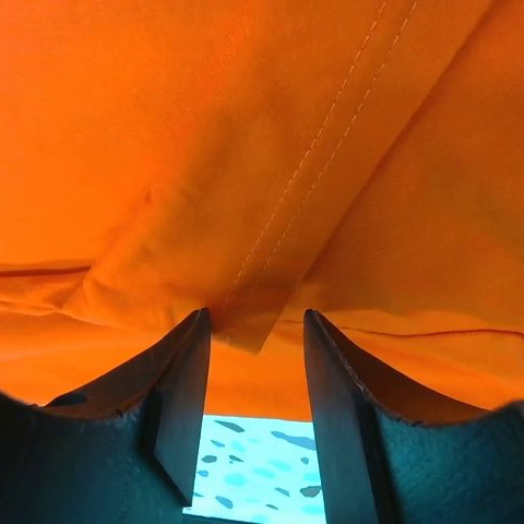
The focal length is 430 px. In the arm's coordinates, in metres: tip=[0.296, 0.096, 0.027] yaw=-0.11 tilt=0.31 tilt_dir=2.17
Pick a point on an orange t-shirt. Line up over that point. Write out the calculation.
Orange t-shirt: pixel (120, 131)
Where the gripper would land: (260, 304)
Offset right in the image: about -0.048 m
Offset up in the image: about 0.057 m
Image right, in the arm's axes = (cos(yaw), sin(yaw)) = (cos(-0.11), sin(-0.11)) = (0.994, -0.110)
Image up, in the arm's axes = (-sin(yaw), cos(yaw)) = (0.110, 0.994)
Move = offset right * image right + offset up * image up = -0.048 * (0.994, -0.110) + 0.057 * (0.110, 0.994) = (-0.041, 0.062) m
New position = tip + move = (0.296, 0.096) + (-0.041, 0.062) = (0.255, 0.158) m
Length of the move = sqrt((-0.041)^2 + 0.062^2) = 0.074 m
Lined up to begin with (within 0.02 m)? 0.074 >= 0.02, so no
